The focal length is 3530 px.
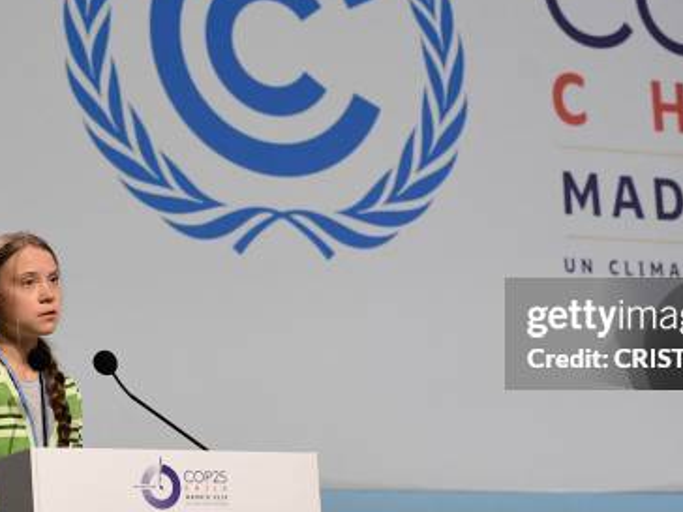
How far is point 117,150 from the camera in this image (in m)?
10.1

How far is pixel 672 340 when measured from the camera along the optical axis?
37.3 ft

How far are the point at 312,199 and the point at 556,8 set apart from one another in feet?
4.57

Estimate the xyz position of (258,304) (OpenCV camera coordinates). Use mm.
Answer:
(-242, 142, 10243)

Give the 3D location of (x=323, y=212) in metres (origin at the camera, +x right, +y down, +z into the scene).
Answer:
(-0.05, -0.13, 10.53)

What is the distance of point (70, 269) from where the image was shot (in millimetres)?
9813

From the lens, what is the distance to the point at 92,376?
9.89 m

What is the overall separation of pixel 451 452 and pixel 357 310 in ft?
1.77

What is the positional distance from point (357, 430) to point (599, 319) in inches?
46.7

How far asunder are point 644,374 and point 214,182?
1.75m

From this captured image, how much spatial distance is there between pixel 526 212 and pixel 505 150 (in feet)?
0.68

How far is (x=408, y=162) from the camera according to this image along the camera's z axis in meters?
10.8

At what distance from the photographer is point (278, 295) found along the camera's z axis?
1030 centimetres

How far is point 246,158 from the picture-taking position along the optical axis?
1048cm

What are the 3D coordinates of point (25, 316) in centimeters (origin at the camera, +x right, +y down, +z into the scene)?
(-63, 12, 699)

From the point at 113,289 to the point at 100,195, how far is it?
0.28 m

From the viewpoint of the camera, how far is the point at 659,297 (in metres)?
11.4

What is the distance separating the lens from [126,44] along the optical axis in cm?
1027
